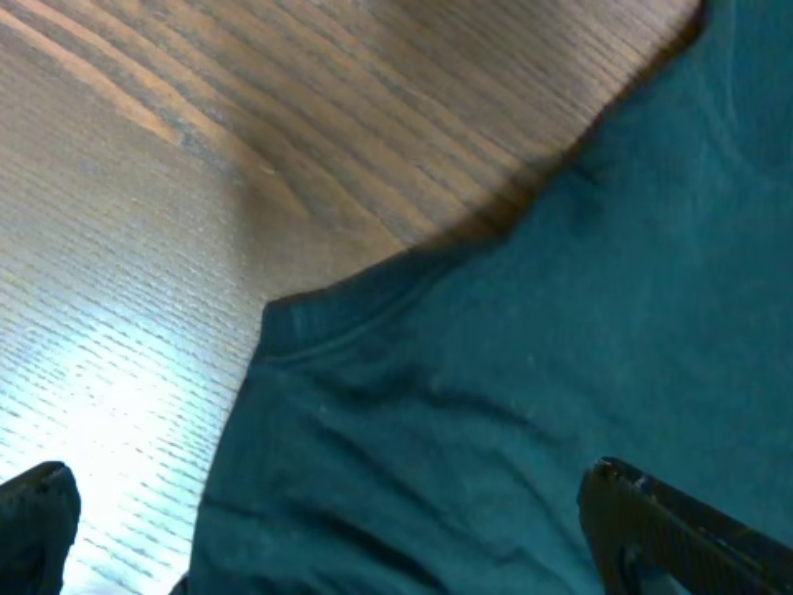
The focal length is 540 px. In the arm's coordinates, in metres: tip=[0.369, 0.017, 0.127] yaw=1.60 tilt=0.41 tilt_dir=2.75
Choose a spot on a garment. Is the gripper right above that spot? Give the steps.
Garment: pixel (633, 336)
Where the gripper would land: (273, 349)
Gap right in the image ≈ 0.171 m
Gap up in the image ≈ 0.004 m
Image right, in the arm's axes = (cos(yaw), sin(yaw)) = (cos(1.60), sin(1.60)) = (-0.029, 1.000)
Image up, in the arm's axes = (-sin(yaw), cos(yaw)) = (-1.000, -0.029)
Move = gap right × image right + gap up × image up = 0.171 × (-0.029, 1.000) + 0.004 × (-1.000, -0.029) = (-0.009, 0.171) m
New position = tip + move = (0.369, 0.017) + (-0.009, 0.171) = (0.360, 0.188) m
Distance to move = √((-0.009)² + 0.171²) = 0.171 m
Lined up (within 0.02 m)? 0.171 ≥ 0.02, so no
